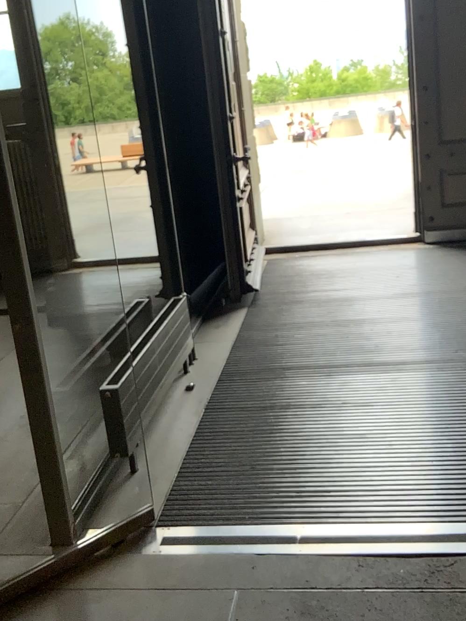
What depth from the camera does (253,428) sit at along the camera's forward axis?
10.7 feet

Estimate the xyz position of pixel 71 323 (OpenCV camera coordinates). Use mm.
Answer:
(-1030, 79, 4790)

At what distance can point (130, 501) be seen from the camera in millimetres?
2790

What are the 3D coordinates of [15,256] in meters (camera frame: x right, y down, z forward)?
(-0.67, -0.17, 2.31)

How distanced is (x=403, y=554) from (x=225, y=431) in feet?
3.64

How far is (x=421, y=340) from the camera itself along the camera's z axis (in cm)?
400

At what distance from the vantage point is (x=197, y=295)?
15.8 feet

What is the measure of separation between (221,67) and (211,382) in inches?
81.6

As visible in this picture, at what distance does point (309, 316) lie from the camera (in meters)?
4.60

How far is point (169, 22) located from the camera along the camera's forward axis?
170 inches

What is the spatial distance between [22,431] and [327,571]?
175cm

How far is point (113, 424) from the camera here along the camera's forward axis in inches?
122

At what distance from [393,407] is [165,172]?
71.1 inches

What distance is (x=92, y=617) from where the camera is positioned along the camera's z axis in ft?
7.27

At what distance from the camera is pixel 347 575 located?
7.40ft

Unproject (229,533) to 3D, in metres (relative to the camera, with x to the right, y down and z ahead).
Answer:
(-0.01, 0.73, 2.52)
